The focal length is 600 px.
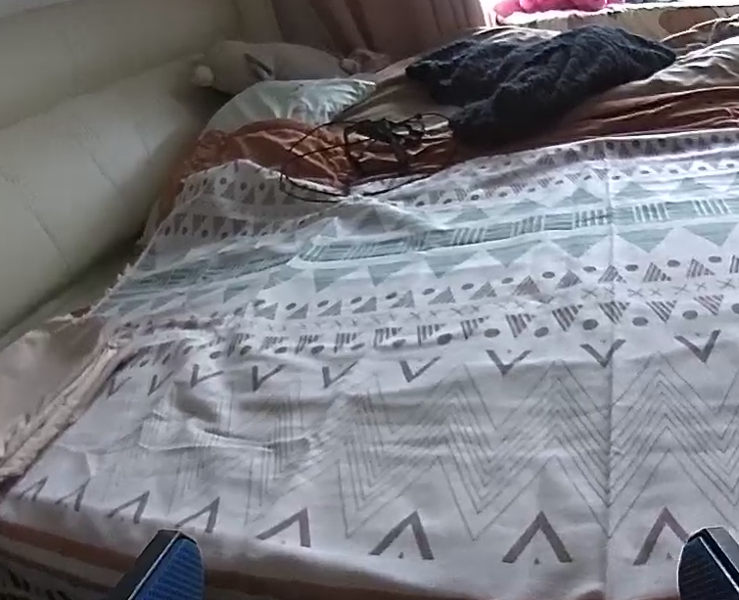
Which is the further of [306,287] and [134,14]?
[134,14]

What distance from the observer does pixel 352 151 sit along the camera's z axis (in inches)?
49.78

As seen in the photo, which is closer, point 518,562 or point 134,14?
point 518,562

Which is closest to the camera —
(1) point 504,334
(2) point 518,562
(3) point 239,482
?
(2) point 518,562

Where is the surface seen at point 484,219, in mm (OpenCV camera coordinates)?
(158, -114, 830)

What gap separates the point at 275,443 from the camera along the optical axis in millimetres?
489

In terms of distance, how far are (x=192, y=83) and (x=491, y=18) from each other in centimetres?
95.2

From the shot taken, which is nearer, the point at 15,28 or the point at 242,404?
the point at 242,404

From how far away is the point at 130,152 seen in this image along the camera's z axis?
134.6cm

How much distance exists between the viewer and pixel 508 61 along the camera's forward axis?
126.9cm

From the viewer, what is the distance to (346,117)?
137.8 centimetres

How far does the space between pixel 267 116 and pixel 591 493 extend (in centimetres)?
120.9

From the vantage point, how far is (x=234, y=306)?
2.691ft

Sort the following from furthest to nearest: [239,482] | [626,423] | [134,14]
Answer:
[134,14] → [239,482] → [626,423]

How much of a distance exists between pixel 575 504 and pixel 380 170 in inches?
37.34

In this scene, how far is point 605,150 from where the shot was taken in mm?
930

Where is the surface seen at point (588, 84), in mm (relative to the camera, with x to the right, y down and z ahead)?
(421, -438, 1090)

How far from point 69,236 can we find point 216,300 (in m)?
0.541

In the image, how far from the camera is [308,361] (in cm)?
60.0

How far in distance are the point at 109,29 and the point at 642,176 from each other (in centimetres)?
132.8

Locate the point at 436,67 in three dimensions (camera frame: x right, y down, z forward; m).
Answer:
(0.149, -0.570, 1.389)

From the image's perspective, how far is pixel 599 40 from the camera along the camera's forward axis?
115.6cm

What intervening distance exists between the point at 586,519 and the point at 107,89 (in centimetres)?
146.4
